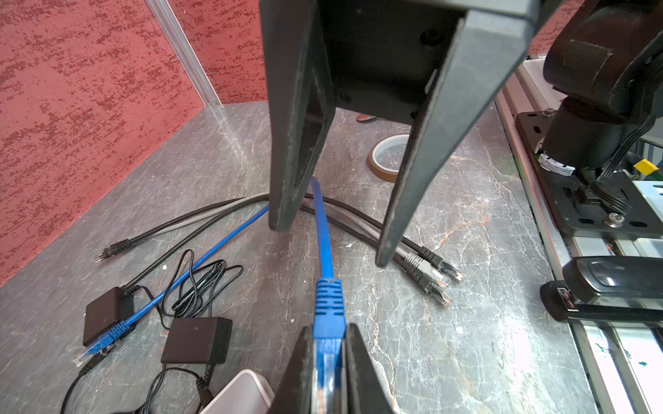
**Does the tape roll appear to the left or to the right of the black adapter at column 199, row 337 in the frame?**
Right.

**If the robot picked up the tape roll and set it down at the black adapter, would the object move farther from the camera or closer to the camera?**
Closer.

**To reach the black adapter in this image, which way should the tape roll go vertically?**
Down.

